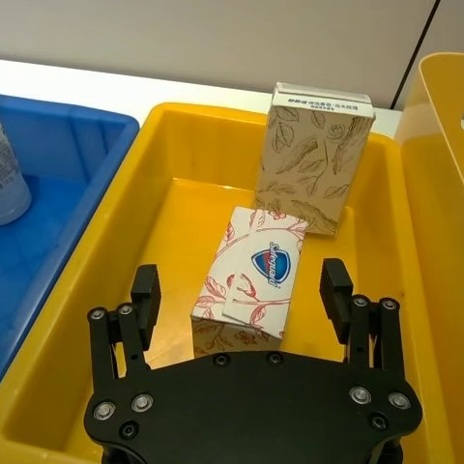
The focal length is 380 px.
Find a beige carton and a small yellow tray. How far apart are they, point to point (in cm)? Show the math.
Beige carton: pixel (313, 159), depth: about 24.8 cm
Small yellow tray: pixel (132, 222), depth: about 25.0 cm
Difference across the image: about 12.5 cm
Depth difference = 25.0 - 24.8 = 0.2 cm
Distance = sqrt(difference across the image^2 + depth difference^2) = sqrt(12.5^2 + 0.2^2) = 12.5 cm
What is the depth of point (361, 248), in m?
0.280
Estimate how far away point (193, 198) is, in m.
0.317
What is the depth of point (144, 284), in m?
0.166
